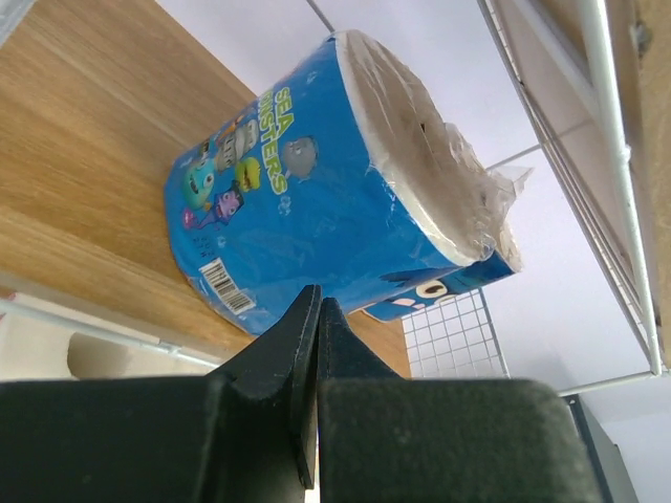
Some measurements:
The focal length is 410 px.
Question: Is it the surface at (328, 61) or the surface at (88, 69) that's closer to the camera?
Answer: The surface at (328, 61).

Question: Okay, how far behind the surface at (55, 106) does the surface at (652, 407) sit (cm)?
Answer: 60.6 centimetres.

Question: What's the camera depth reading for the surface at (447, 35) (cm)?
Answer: 40.6 centimetres.

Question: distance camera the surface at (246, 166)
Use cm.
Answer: 15.4 centimetres.

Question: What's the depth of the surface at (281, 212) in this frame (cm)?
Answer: 14.8 centimetres.

